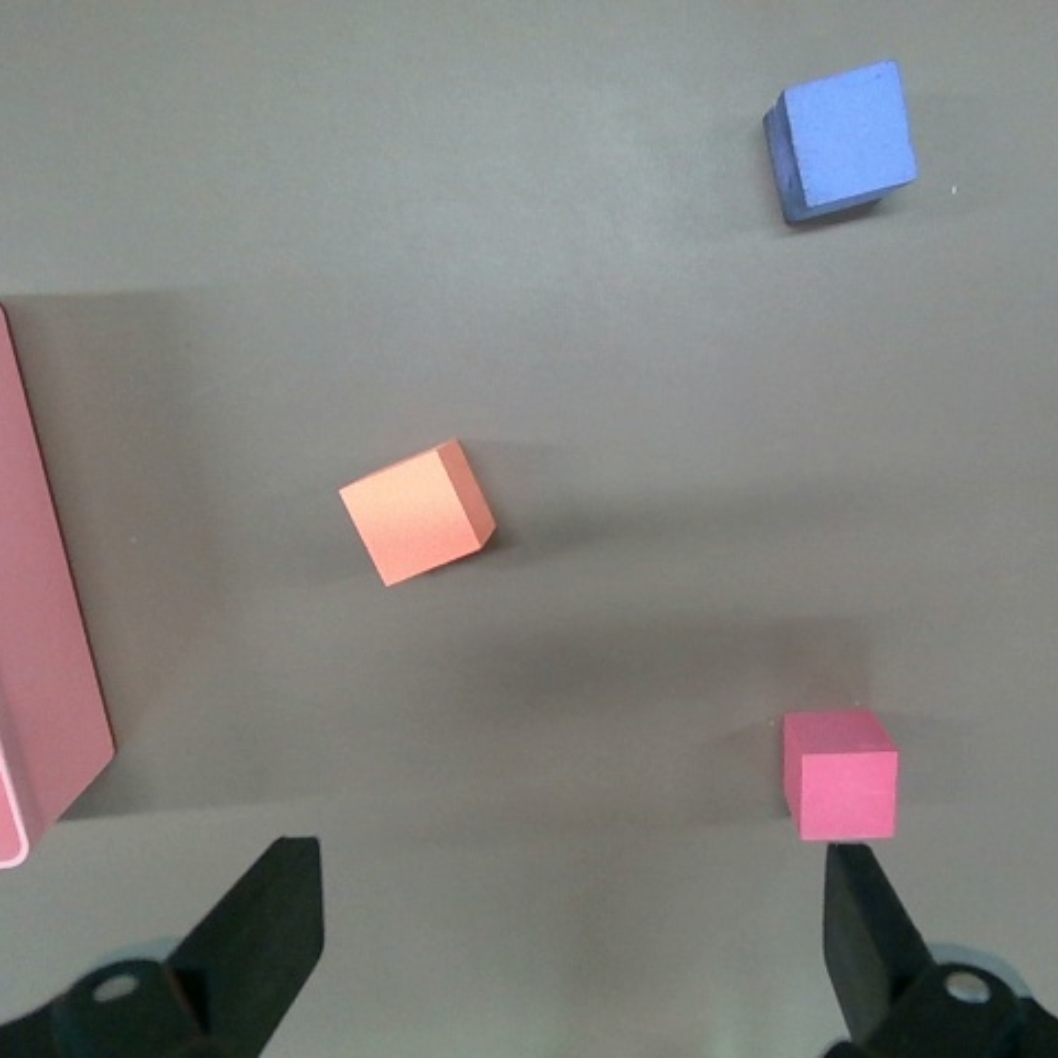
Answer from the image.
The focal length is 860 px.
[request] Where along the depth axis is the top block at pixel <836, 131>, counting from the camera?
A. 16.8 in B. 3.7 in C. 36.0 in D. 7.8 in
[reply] A
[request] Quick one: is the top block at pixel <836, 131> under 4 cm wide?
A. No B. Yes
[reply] A
